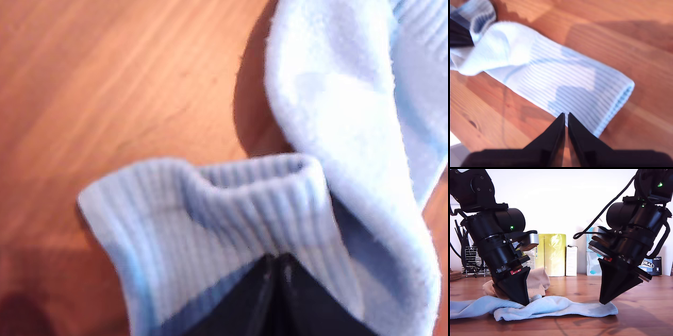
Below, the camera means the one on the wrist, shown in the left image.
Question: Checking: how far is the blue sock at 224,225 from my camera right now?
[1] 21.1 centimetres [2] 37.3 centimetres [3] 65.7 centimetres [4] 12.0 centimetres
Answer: 4

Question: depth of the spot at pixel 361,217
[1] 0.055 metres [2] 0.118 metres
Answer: 2

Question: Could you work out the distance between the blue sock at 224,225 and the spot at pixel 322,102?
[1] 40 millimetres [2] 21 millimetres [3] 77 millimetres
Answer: 1

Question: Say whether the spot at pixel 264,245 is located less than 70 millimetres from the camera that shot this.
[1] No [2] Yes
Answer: 1

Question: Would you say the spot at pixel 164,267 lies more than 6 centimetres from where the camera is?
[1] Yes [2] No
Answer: 1

